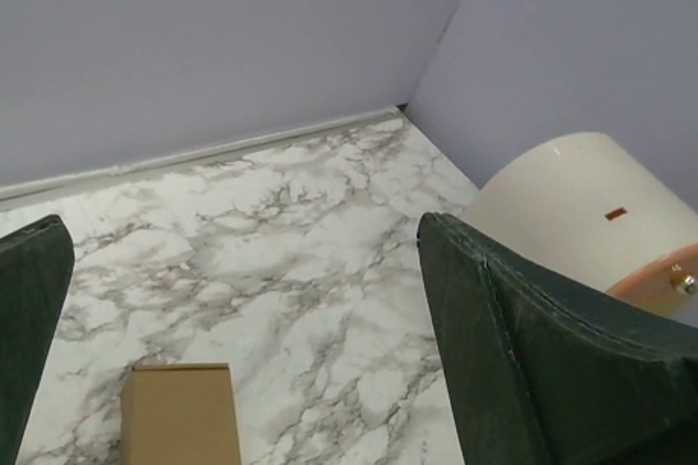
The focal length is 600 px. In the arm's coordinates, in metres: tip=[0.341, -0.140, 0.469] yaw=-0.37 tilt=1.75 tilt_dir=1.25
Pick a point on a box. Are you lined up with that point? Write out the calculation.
Box: at (181, 447)
Going straight down, the gripper lands: below the image
Offset right in the image ≈ 0.041 m
Offset up in the image ≈ 0.124 m
Image right, in the arm's axes = (cos(yaw), sin(yaw)) = (cos(-0.37), sin(-0.37)) = (0.932, -0.362)
Image up, in the arm's axes = (-sin(yaw), cos(yaw)) = (0.362, 0.932)
Move = offset right · image right + offset up · image up = 0.041 · (0.932, -0.362) + 0.124 · (0.362, 0.932) = (0.083, 0.101) m
Goal = tip + move = (0.341, -0.140) + (0.083, 0.101) = (0.424, -0.039) m
Length of the move = √(0.083² + 0.101²) = 0.131 m
Lined up (within 0.02 m)? 0.131 ≥ 0.02, so no
